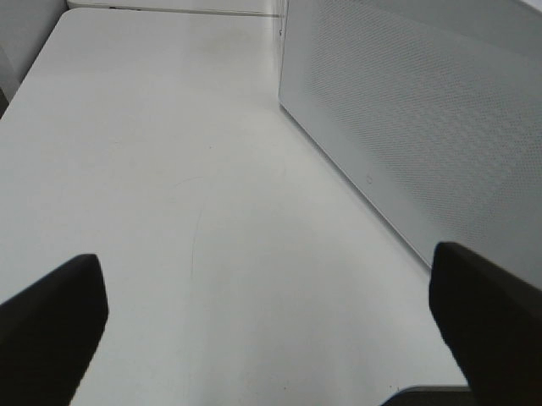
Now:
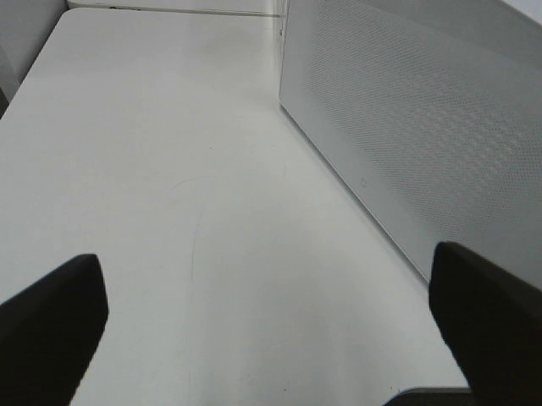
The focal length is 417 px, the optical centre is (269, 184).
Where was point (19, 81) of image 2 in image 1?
[19, 81]
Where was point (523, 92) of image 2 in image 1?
[529, 91]
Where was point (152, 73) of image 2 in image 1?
[152, 73]
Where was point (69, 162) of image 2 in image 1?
[69, 162]
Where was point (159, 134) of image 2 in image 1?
[160, 134]
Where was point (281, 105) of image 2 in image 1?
[281, 105]
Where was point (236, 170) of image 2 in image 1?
[238, 170]
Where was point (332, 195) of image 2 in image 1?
[334, 195]
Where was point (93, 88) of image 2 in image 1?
[93, 88]
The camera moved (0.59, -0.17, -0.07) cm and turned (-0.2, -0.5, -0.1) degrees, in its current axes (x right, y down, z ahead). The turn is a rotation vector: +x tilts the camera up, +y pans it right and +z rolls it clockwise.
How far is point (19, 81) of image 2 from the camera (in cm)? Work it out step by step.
In image 1: (19, 81)
Lens distortion: small
Without the rotation = (19, 81) rotated by (0.2, 0.5, 0.1) degrees = (24, 80)
Parallax in x = 24 − 19 = 5 px, too small to triangulate
Depth by eye ≈ 57.8 cm
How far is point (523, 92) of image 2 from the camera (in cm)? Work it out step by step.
In image 1: (529, 91)
Lens distortion: small
Without the rotation = (529, 91) rotated by (0.2, 0.5, 0.1) degrees = (534, 89)
Parallax in x = 534 − 523 = 11 px
Pixels from centre = 534 − 269 = 265 px
Depth = (focal length × move right − pixels from centre × move ahead) ÷ parallax = (417 × 0.59 − 265 × (-0.07)) ÷ 11 = (246.03 − (-18.55)) ÷ 11 = 264.58 ÷ 11 = 24.1 cm
